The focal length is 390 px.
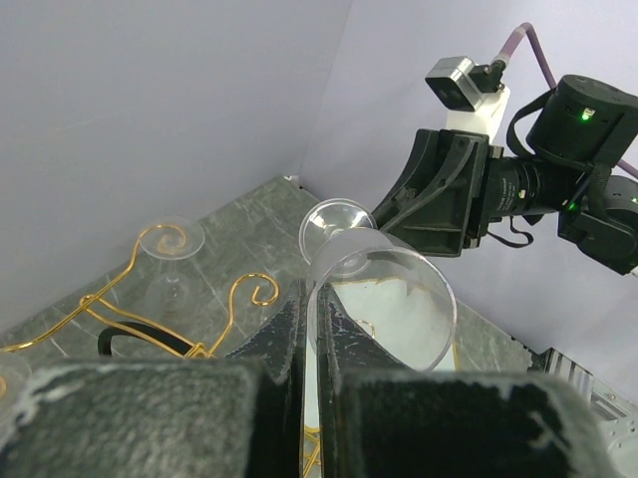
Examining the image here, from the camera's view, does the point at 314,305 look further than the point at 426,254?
No

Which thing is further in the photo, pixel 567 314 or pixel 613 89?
pixel 567 314

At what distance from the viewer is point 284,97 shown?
771 millimetres

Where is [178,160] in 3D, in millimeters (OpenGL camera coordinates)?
(-230, 134, -645)

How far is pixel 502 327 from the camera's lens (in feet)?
2.90

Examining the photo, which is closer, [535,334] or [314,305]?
[314,305]

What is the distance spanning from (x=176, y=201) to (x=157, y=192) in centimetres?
6.1

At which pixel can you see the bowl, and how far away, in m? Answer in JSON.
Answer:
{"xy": [384, 300], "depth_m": 0.180}

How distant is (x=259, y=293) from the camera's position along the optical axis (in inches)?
28.82

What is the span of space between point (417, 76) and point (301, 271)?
1.426 ft

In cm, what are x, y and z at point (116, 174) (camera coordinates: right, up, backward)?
(-29.0, 9.6, -55.7)

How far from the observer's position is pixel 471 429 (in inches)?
1.20

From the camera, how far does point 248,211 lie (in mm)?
868

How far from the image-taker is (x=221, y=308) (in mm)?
689

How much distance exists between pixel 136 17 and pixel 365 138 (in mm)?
522

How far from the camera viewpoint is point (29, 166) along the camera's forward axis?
1.463 ft

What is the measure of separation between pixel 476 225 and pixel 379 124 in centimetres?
54.0

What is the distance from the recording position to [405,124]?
78.4 centimetres
